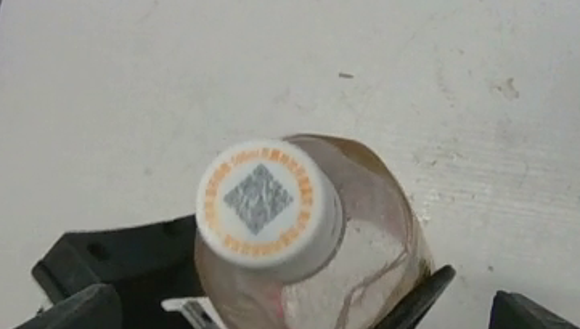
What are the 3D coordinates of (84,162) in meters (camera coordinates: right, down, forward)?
(-0.187, -0.001, 0.647)

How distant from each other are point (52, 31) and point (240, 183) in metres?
0.596

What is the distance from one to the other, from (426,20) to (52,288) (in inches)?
15.37

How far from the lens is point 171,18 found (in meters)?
0.632

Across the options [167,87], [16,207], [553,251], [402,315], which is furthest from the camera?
[16,207]

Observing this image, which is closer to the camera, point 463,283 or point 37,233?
point 463,283

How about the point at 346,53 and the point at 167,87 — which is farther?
the point at 167,87

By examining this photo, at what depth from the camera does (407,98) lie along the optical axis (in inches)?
20.67

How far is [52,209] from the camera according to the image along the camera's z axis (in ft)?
2.146

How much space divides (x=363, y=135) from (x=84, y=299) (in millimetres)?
417

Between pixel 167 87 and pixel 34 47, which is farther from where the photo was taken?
pixel 34 47

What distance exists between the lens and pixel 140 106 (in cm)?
63.0

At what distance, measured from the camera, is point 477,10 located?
0.514 meters

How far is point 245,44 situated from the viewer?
595mm

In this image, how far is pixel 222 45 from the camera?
604 millimetres

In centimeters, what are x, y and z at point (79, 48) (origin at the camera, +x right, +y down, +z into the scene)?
(-19.7, -10.8, 67.2)

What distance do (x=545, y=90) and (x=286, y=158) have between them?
379 mm

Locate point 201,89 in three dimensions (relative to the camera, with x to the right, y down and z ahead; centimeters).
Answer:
(-7.5, -6.4, 60.6)

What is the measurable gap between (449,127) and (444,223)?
7.0 cm

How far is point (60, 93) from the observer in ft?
2.210

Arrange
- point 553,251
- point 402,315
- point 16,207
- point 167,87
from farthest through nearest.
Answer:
point 16,207, point 167,87, point 553,251, point 402,315

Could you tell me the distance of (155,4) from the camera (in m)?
0.643
